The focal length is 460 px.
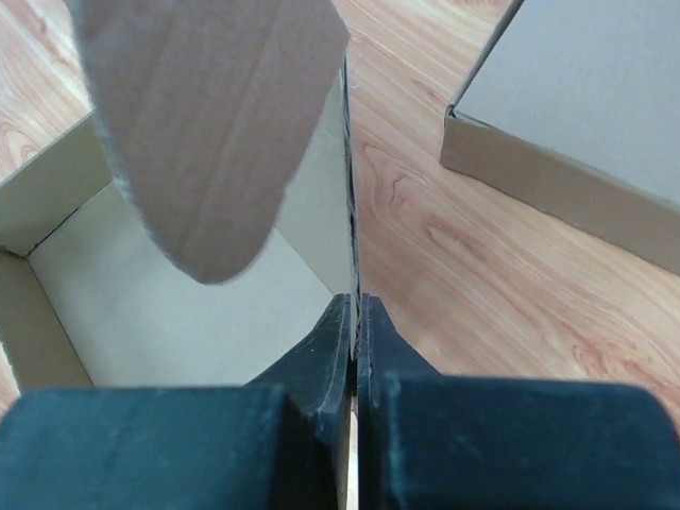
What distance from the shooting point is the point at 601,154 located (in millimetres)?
255

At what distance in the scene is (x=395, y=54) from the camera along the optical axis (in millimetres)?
379

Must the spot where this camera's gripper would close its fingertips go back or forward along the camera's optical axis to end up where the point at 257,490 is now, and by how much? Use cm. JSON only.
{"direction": "back", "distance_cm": 11.8}

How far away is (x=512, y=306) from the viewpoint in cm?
30.1

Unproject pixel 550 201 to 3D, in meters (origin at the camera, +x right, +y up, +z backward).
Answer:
(0.140, 0.036, -0.297)

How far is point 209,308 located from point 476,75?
24.6 centimetres

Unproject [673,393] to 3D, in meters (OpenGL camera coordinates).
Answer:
(0.202, -0.084, -0.268)

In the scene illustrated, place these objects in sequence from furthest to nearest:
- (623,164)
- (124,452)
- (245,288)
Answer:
1. (245,288)
2. (623,164)
3. (124,452)

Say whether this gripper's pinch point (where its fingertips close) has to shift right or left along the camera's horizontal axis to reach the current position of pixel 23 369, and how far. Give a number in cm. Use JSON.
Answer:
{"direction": "left", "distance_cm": 20.7}

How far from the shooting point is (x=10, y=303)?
0.337m

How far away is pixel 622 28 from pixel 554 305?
179mm

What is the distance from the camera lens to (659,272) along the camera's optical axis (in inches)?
11.38

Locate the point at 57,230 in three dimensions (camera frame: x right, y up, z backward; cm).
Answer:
(-23.8, 2.1, -39.0)

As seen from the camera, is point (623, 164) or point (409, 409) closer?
point (409, 409)

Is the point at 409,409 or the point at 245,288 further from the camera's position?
the point at 245,288

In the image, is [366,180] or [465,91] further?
[366,180]

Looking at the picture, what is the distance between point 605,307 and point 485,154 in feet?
0.415

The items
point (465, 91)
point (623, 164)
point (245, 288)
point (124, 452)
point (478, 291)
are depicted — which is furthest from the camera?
point (245, 288)

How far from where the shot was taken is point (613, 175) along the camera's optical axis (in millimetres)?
250

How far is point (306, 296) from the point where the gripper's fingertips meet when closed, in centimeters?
18.2

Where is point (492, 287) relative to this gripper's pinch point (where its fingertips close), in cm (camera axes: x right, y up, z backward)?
(10.5, -0.5, -15.8)

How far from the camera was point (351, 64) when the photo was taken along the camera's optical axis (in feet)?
1.265

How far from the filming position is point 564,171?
266 mm

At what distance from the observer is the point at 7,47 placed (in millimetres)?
475

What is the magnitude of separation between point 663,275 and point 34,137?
1.739 ft

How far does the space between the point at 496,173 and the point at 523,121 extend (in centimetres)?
4.5

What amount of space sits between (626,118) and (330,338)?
0.249 meters
